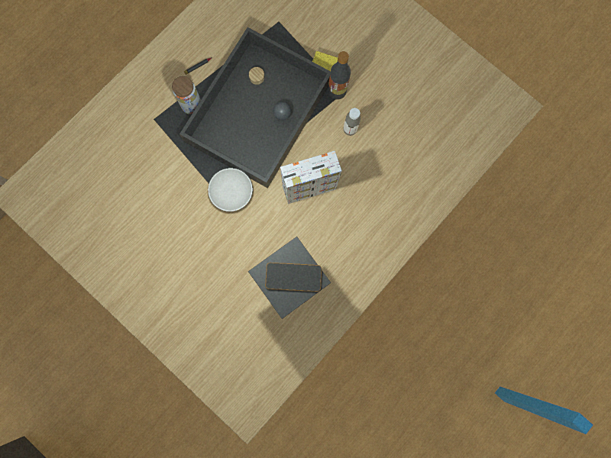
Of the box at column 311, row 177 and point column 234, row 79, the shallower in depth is the box at column 311, row 177.
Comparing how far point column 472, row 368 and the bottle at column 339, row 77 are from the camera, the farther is point column 472, row 368.
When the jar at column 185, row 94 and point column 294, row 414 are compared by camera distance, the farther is point column 294, row 414.
